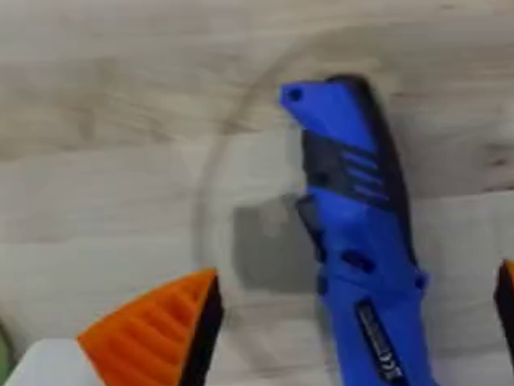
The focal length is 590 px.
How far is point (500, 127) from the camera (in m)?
0.317
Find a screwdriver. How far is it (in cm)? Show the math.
Location: (362, 283)
Endpoints: (320, 295), (423, 271)
Apparent span = √((423 − 320)² + (295 − 271)²) = 106 px
Real span ≈ 5.3 cm
Depth = focal length × real span ÷ apparent span = 590 × 5.3 ÷ 106 = 29.5 cm
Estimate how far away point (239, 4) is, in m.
0.303
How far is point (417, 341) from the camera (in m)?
0.297
